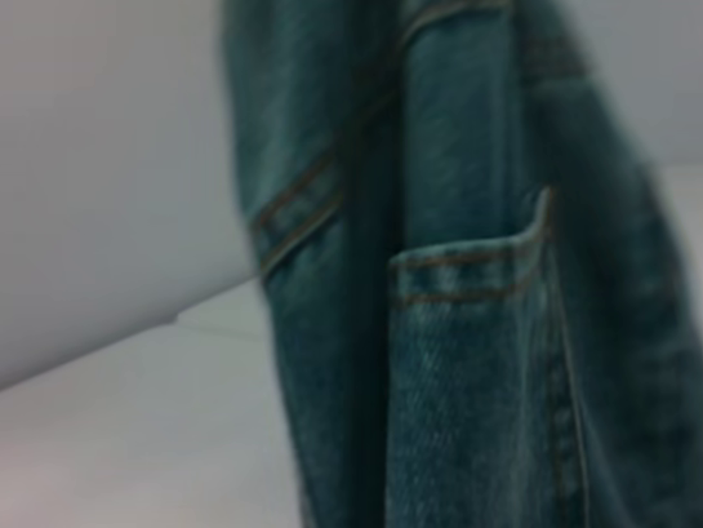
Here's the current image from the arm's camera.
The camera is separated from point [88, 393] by 62.9 cm.
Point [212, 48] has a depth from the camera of 78.6 cm.
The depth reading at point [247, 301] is 80.4 cm.
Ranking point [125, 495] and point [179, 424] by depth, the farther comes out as point [179, 424].
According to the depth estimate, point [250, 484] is 42.5 cm from the camera.
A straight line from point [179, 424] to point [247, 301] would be 28.3 cm long.
